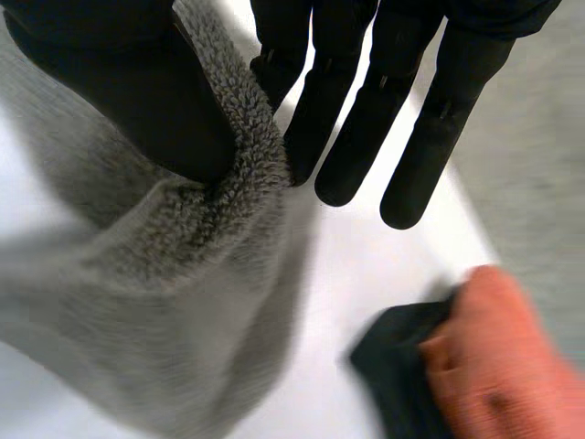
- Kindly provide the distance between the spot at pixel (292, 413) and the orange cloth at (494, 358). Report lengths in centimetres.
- approx. 14.1 centimetres
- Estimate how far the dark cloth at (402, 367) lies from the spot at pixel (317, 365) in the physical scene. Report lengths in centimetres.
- approx. 6.5 centimetres
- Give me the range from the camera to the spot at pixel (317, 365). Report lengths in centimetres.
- approx. 27.1 centimetres
